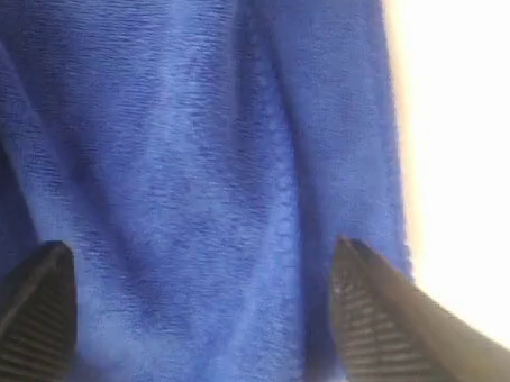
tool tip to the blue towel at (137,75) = 8 centimeters
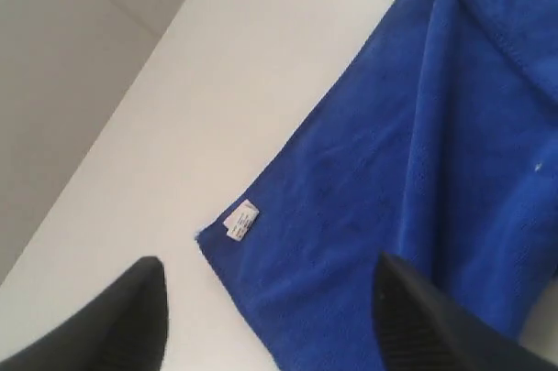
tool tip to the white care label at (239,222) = 26 centimeters
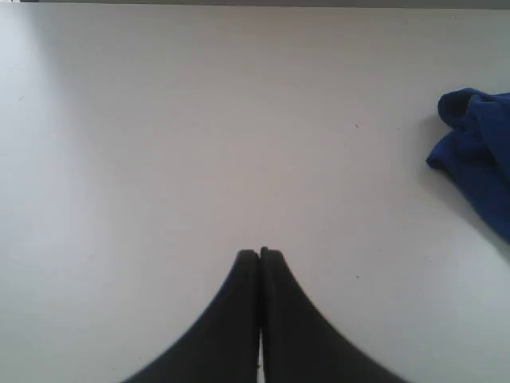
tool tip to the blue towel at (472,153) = 31 centimeters
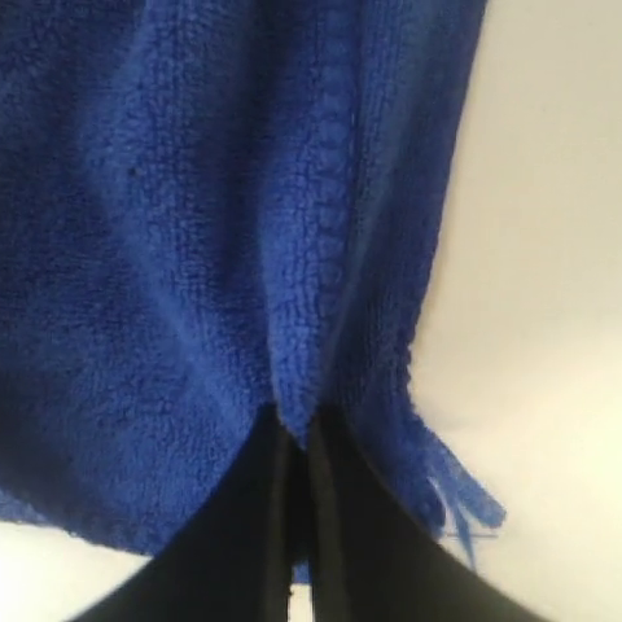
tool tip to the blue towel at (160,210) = 5 centimeters
